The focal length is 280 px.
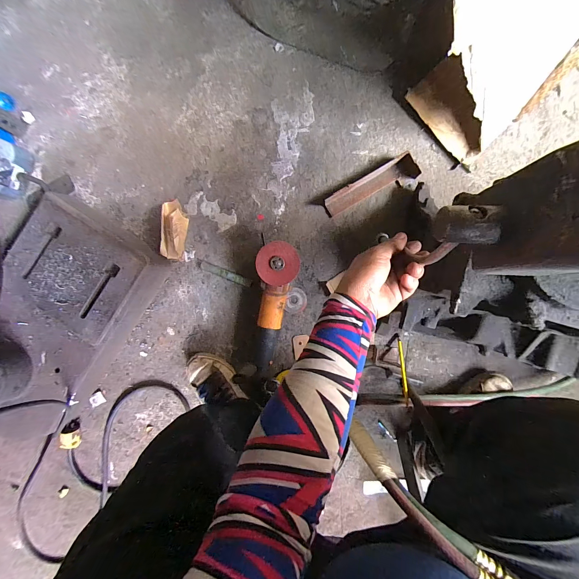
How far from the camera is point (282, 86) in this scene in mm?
686

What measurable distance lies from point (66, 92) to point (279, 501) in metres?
1.015

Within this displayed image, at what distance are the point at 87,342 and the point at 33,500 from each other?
497 millimetres

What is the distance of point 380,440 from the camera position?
0.683m

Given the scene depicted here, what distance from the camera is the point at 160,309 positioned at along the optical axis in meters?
0.711

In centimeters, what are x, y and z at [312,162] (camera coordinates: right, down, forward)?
(5.6, -30.9, 68.3)

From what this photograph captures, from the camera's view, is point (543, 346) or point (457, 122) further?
point (457, 122)

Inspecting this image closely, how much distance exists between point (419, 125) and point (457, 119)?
89mm

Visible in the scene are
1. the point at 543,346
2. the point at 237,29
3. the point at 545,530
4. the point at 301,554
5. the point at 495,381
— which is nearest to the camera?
the point at 301,554

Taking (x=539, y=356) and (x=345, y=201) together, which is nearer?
(x=539, y=356)

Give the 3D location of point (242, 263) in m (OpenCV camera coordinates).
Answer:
(-0.115, -0.065, 0.690)

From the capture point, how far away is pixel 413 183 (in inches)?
26.32

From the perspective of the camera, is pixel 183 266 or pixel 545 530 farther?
pixel 183 266

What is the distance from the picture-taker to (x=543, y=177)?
0.684 feet

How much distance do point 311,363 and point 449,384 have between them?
0.543m

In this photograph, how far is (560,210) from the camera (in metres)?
0.197

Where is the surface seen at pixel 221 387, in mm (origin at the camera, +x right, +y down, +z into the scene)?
(-153, 220, 627)

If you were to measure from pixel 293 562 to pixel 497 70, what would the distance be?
0.994 m

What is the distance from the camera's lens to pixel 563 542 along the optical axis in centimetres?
24.4

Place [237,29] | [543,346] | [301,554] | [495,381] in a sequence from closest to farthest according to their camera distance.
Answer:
[301,554] → [543,346] → [495,381] → [237,29]

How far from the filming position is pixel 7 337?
2.103 ft

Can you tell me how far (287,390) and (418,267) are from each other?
0.210m

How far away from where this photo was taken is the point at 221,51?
0.702m
